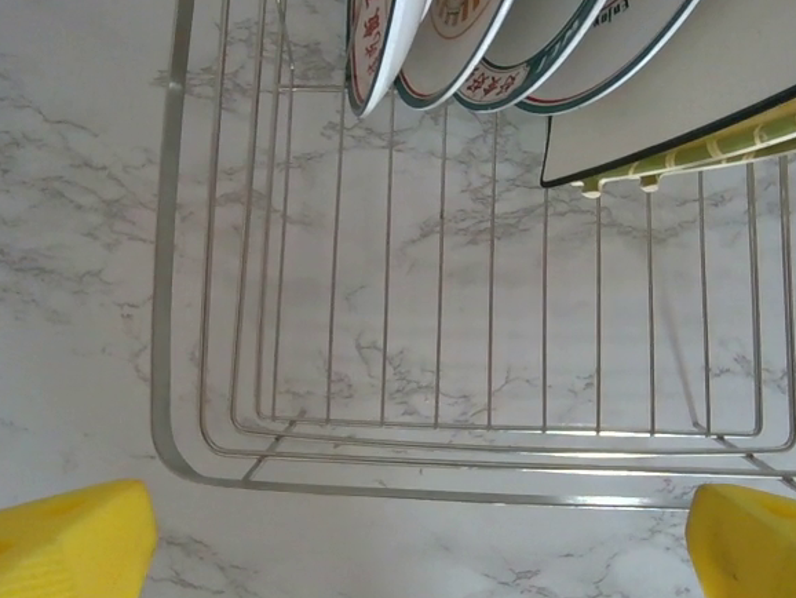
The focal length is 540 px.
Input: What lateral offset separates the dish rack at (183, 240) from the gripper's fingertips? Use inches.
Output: 6 inches to the left.
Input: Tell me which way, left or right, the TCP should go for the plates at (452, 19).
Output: Right.
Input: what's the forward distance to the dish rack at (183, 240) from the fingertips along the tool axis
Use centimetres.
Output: Approx. 25 centimetres.
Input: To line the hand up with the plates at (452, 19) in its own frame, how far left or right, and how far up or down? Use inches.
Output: 1 inch to the right / 3 inches up.
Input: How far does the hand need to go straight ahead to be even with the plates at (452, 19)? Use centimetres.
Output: Approx. 24 centimetres.
